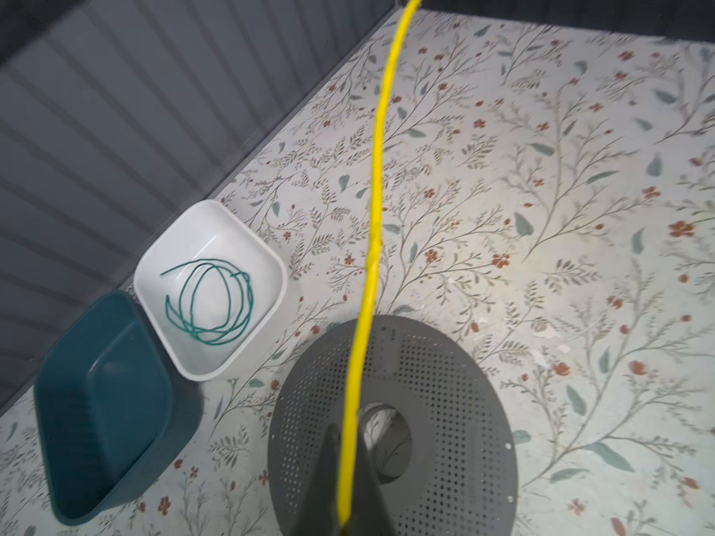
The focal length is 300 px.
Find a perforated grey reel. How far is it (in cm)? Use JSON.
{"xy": [452, 494], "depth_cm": 21.4}
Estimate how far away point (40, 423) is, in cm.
36.7
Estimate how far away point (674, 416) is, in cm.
24.3
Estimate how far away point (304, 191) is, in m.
0.489
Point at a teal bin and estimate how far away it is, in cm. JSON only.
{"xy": [118, 408], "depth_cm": 41.9}
